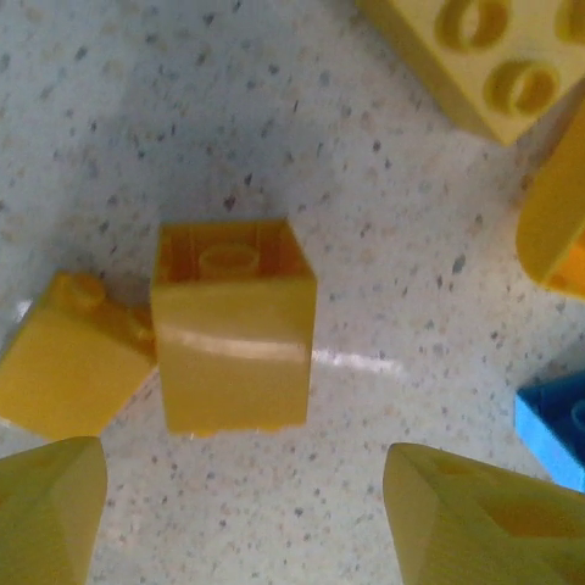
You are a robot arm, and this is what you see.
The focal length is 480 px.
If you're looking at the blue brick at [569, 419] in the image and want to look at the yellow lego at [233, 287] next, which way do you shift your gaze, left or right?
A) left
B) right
A

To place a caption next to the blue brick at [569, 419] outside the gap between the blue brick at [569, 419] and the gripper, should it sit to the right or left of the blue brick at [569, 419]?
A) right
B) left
A

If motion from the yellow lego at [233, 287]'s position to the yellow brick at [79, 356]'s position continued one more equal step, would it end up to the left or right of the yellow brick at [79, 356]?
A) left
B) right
A

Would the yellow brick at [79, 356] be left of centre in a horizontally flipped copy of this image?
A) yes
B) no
B

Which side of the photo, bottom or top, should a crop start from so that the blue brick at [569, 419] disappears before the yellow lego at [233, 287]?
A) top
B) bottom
B

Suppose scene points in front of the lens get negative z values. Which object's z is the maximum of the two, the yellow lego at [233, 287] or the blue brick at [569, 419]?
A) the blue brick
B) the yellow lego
B

